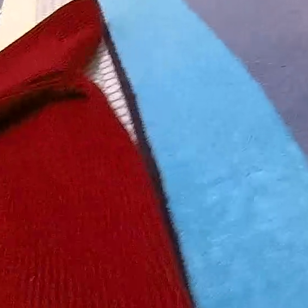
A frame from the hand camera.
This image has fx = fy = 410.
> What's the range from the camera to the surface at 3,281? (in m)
0.292 m
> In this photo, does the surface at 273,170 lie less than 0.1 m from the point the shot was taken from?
No
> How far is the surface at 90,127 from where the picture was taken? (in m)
0.363 m
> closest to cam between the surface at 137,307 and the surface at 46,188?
The surface at 137,307
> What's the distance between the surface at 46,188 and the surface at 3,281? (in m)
0.085 m
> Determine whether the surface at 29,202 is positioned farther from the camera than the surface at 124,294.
Yes
